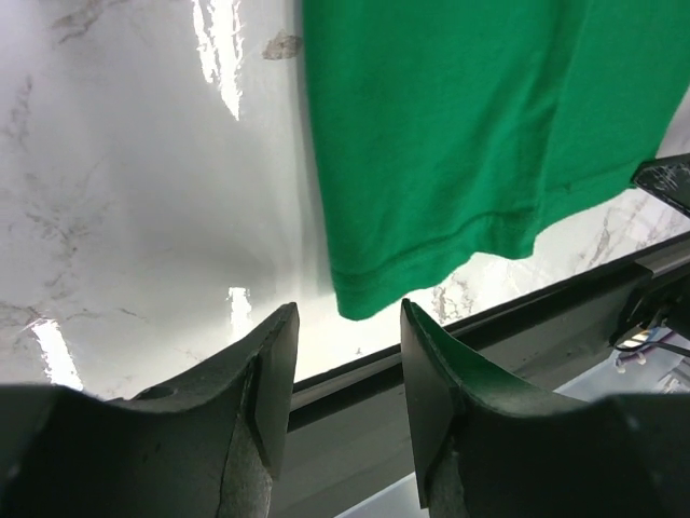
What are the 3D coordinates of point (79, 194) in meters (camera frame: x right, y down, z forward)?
(-0.068, -0.016, 0.104)

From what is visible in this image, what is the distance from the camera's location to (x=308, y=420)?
0.689ft

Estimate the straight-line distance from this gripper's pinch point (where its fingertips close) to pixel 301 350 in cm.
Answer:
4.2

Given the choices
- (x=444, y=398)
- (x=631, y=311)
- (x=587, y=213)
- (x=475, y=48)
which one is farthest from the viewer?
(x=631, y=311)

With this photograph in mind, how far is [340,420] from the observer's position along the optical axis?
22.4 centimetres

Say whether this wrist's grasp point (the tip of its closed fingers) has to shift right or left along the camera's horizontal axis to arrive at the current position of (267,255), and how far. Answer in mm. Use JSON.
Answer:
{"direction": "left", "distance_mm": 27}

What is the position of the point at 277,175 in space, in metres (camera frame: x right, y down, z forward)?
(-0.023, -0.026, 0.130)

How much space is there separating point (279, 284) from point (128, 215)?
58 millimetres

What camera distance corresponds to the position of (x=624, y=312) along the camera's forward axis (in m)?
0.386

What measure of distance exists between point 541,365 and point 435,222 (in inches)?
9.47

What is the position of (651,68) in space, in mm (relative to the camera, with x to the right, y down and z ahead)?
(146, -93, 203)

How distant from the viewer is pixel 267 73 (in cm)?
11.3

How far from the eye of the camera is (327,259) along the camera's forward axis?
16.1 centimetres

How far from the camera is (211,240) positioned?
0.130 meters

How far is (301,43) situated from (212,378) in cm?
8.8

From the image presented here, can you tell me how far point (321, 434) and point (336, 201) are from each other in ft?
0.452

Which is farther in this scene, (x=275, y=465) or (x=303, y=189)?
(x=303, y=189)

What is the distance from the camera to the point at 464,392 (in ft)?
0.246

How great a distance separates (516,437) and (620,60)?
0.206m

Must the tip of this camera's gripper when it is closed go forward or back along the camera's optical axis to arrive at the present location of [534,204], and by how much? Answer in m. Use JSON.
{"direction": "forward", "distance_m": 0.035}

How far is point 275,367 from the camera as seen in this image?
0.349 ft

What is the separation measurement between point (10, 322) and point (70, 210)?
0.036 m

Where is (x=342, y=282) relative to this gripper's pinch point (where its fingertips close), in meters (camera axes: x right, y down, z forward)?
(-0.002, -0.011, 0.006)

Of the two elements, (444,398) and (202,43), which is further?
(202,43)

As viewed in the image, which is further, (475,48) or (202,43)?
(475,48)

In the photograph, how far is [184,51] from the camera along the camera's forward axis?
0.100 meters

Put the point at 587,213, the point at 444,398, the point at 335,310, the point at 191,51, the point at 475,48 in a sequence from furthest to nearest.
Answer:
the point at 587,213, the point at 335,310, the point at 475,48, the point at 191,51, the point at 444,398
